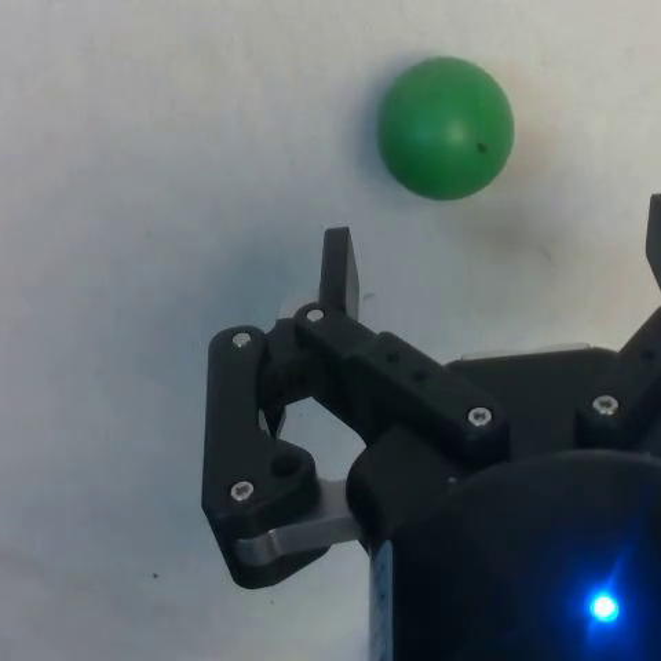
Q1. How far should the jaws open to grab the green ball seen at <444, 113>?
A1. 43 mm.

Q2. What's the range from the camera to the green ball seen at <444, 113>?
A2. 254 mm.

